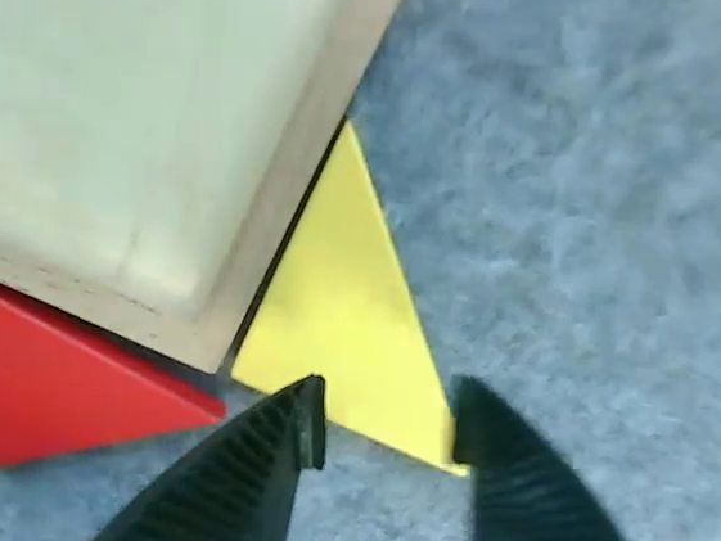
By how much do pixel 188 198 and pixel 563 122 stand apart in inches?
3.54

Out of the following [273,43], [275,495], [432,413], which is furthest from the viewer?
[432,413]

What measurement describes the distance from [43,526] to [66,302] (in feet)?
0.24

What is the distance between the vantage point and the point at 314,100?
12.8 cm

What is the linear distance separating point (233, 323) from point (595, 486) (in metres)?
0.11

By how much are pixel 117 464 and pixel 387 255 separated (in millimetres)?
94

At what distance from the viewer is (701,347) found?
154 mm

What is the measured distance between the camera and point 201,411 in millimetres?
144

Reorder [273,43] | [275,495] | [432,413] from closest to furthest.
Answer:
1. [275,495]
2. [273,43]
3. [432,413]

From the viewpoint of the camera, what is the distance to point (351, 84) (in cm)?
12.6

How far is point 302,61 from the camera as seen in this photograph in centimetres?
12.6

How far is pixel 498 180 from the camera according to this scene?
0.14 meters

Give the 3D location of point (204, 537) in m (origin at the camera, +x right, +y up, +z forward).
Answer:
(-0.022, -0.038, 0.081)

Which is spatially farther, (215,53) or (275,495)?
(215,53)

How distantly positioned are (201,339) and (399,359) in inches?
1.92

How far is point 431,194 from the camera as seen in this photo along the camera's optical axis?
142 millimetres

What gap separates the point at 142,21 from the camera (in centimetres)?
12.8

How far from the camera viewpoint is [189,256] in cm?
13.7

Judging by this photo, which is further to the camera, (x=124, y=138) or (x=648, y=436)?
(x=648, y=436)

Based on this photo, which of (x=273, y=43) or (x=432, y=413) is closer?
(x=273, y=43)

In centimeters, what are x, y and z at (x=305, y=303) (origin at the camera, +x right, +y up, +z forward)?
(-1.3, -0.8, 14.1)

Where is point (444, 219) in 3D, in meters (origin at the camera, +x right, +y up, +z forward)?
(0.021, 0.013, 0.143)
